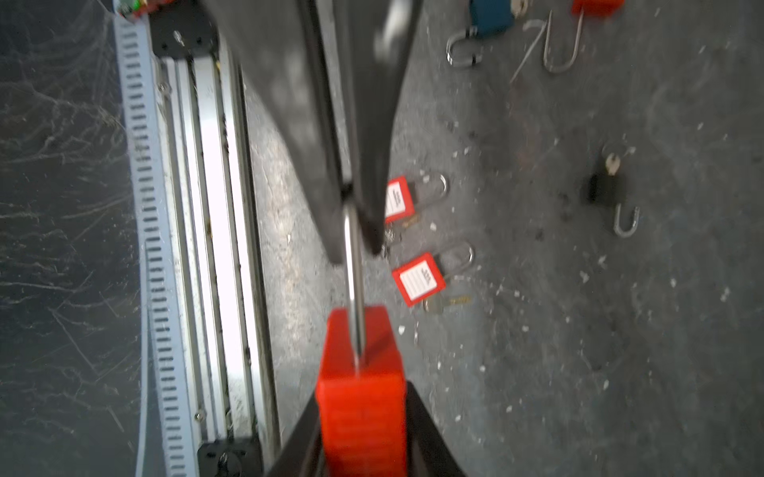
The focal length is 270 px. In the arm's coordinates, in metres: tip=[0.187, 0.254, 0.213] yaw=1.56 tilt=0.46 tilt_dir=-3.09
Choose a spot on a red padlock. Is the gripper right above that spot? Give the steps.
Red padlock: at (359, 396)
Going straight down, the gripper lands at: (362, 392)
Error right in the image ≈ 0.001 m
Error up in the image ≈ 0.014 m
Image right, in the arm's axes = (cos(yaw), sin(yaw)) = (cos(1.56), sin(1.56)) = (0.011, 1.000)
Image up, in the arm's axes = (-sin(yaw), cos(yaw)) = (-1.000, 0.011)
Move = error right × image right + error up × image up = 0.001 × (0.011, 1.000) + 0.014 × (-1.000, 0.011) = (-0.014, 0.001) m
New position = tip + move = (0.187, 0.254) + (-0.014, 0.001) = (0.173, 0.255) m
Length of the move = √((-0.014)² + 0.001²) = 0.014 m
Lined up (within 0.02 m)? 0.014 < 0.02, so yes
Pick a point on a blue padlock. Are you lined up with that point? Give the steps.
Blue padlock: at (490, 16)
Going straight down, the gripper lands at: (362, 392)
Error right in the image ≈ 0.124 m
Error up in the image ≈ 0.260 m
Image right, in the arm's axes = (cos(yaw), sin(yaw)) = (cos(1.56), sin(1.56)) = (0.011, 1.000)
Image up, in the arm's axes = (-sin(yaw), cos(yaw)) = (-1.000, 0.011)
Move = error right × image right + error up × image up = 0.124 × (0.011, 1.000) + 0.260 × (-1.000, 0.011) = (-0.259, 0.127) m
New position = tip + move = (0.187, 0.254) + (-0.259, 0.127) = (-0.072, 0.381) m
Length of the move = √((-0.259)² + 0.127²) = 0.288 m
Lined up (within 0.02 m)? 0.288 ≥ 0.02, so no
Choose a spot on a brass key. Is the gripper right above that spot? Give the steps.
Brass key: at (444, 303)
Going straight down, the gripper lands at: (362, 392)
Error right in the image ≈ 0.084 m
Error up in the image ≈ -0.018 m, after correcting for the viewing angle (in raw pixels, the point is above the landing spot)
Image right, in the arm's axes = (cos(yaw), sin(yaw)) = (cos(1.56), sin(1.56)) = (0.011, 1.000)
Image up, in the arm's axes = (-sin(yaw), cos(yaw)) = (-1.000, 0.011)
Move = error right × image right + error up × image up = 0.084 × (0.011, 1.000) + (-0.018) × (-1.000, 0.011) = (0.019, 0.084) m
New position = tip + move = (0.187, 0.254) + (0.019, 0.084) = (0.206, 0.338) m
Length of the move = √(0.019² + 0.084²) = 0.086 m
Lined up (within 0.02 m)? 0.086 ≥ 0.02, so no
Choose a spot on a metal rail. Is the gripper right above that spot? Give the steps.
Metal rail: at (215, 207)
Going straight down, the gripper lands at: (362, 392)
Error right in the image ≈ -0.173 m
Error up in the image ≈ 0.082 m
Image right, in the arm's axes = (cos(yaw), sin(yaw)) = (cos(1.56), sin(1.56)) = (0.011, 1.000)
Image up, in the arm's axes = (-sin(yaw), cos(yaw)) = (-1.000, 0.011)
Move = error right × image right + error up × image up = -0.173 × (0.011, 1.000) + 0.082 × (-1.000, 0.011) = (-0.084, -0.172) m
New position = tip + move = (0.187, 0.254) + (-0.084, -0.172) = (0.103, 0.082) m
Length of the move = √((-0.084)² + (-0.172)²) = 0.191 m
Lined up (within 0.02 m)? 0.191 ≥ 0.02, so no
